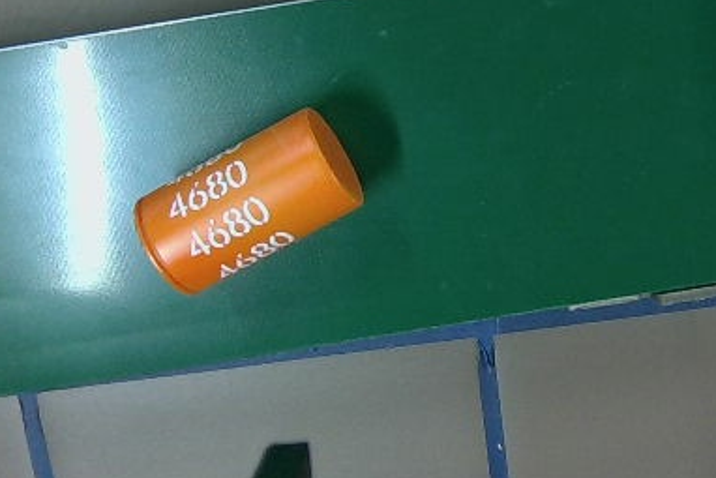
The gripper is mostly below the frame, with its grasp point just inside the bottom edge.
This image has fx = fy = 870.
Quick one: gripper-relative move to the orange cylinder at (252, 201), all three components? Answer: Left 0.097 m / up 0.019 m / forward 0.195 m
